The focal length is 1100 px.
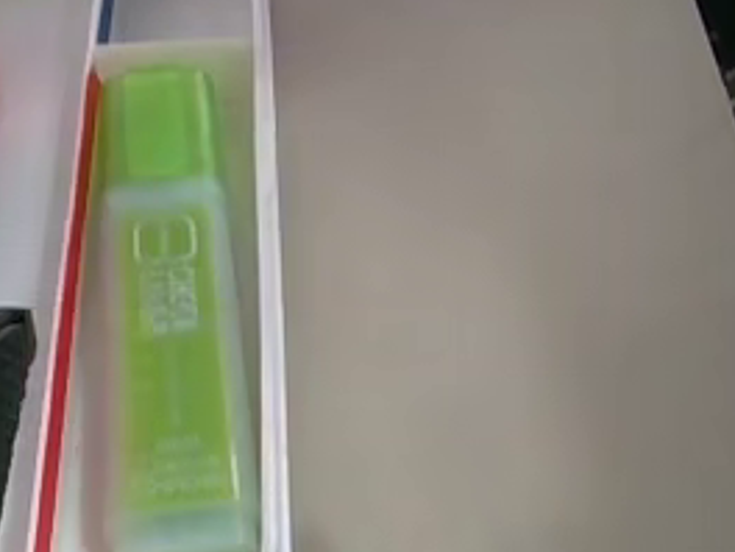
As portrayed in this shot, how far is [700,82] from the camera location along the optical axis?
0.254 meters

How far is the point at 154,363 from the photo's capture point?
19.3 centimetres

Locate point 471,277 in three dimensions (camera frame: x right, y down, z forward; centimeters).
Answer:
(2.0, 0.0, 21.5)

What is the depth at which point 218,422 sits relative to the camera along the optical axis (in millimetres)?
185

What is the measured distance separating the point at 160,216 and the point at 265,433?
5.4 centimetres

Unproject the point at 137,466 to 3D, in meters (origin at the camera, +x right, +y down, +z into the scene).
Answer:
(-0.038, 0.031, 0.180)

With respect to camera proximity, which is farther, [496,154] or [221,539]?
[496,154]

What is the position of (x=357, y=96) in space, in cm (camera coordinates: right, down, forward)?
(-0.2, -4.1, 25.0)

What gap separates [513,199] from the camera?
9.00 inches

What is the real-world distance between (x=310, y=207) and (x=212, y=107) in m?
0.031

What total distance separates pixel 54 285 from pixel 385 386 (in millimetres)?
66

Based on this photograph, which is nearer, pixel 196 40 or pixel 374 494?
pixel 374 494

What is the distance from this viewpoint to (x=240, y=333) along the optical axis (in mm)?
200

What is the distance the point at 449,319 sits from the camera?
20.8 cm

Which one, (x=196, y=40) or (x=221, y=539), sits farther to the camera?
(x=196, y=40)

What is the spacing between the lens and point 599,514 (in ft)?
0.595

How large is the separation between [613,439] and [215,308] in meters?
0.074

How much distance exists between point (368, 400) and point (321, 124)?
0.074 m

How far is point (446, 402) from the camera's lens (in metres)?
0.195

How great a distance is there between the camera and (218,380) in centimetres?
19.1

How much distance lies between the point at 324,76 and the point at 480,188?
0.162 ft
